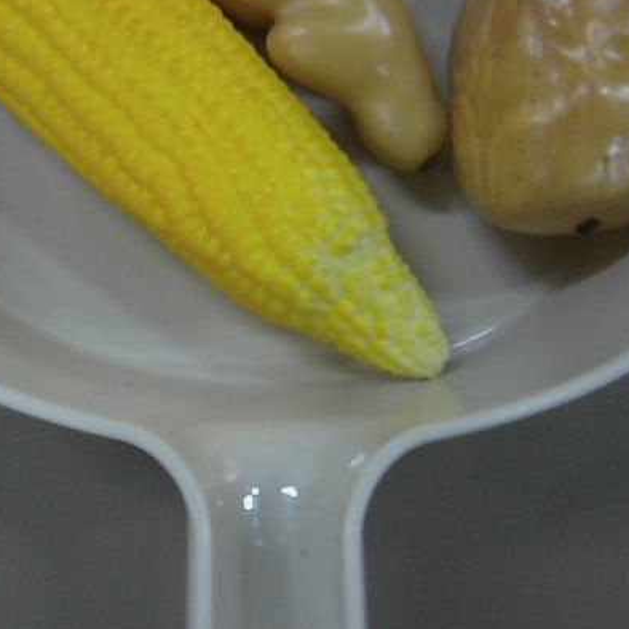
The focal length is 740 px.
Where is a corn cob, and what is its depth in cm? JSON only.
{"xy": [106, 53], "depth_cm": 16.5}
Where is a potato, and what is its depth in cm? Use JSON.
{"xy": [585, 61], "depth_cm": 15.5}
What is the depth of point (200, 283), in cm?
19.9
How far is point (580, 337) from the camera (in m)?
0.163
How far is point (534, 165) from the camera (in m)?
0.163
